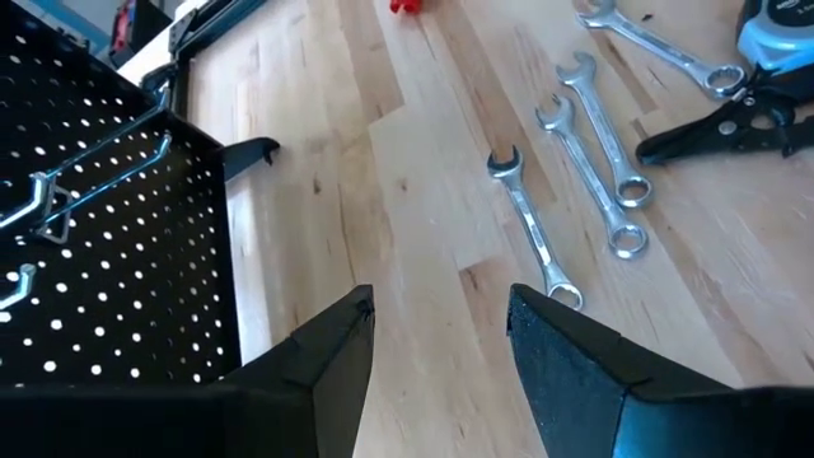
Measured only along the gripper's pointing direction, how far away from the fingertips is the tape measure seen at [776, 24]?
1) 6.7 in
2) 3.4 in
1

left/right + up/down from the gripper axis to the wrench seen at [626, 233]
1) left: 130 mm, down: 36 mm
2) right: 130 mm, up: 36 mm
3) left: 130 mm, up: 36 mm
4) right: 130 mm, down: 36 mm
4

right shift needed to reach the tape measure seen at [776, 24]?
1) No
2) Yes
2

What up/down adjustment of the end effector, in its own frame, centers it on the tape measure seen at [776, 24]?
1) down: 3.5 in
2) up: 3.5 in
2

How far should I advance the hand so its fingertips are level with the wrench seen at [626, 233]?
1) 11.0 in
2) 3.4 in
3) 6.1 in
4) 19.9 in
3

